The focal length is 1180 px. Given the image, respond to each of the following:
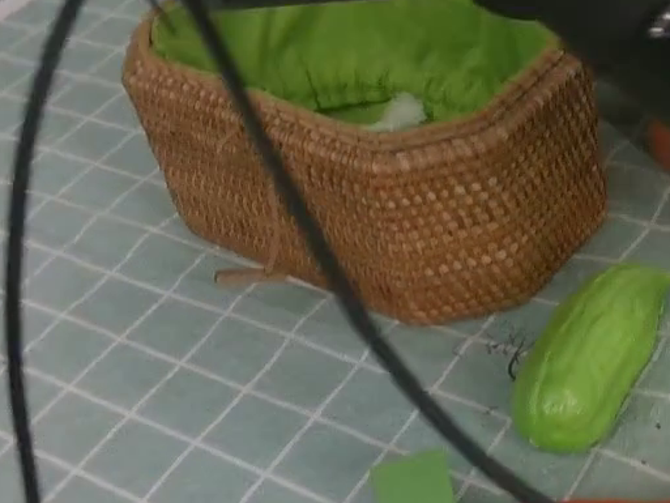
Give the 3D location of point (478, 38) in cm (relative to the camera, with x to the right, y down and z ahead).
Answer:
(8.1, -12.2, 67.1)

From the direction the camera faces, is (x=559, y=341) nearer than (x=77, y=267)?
Yes

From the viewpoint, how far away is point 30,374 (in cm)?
70.4

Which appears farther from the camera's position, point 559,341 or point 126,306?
point 126,306

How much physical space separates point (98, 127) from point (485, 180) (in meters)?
0.41

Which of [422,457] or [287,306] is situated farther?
[287,306]

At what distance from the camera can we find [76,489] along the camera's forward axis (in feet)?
2.06

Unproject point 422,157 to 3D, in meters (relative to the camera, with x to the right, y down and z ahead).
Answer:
(0.041, -0.045, 0.561)

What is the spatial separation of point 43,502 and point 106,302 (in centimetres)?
14.5

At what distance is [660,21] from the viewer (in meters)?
0.34

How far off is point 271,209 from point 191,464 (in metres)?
0.14

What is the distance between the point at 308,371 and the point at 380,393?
4.6cm

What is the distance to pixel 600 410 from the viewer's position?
21.43 inches

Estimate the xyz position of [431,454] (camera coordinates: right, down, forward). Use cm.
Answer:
(4.4, 9.3, 54.3)

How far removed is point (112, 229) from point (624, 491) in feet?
1.30

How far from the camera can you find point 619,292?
0.58m

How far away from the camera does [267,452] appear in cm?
61.2

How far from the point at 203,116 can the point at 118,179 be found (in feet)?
0.66

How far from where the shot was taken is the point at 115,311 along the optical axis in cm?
72.7

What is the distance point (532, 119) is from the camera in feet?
1.88

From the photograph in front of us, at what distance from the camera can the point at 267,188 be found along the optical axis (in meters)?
0.65
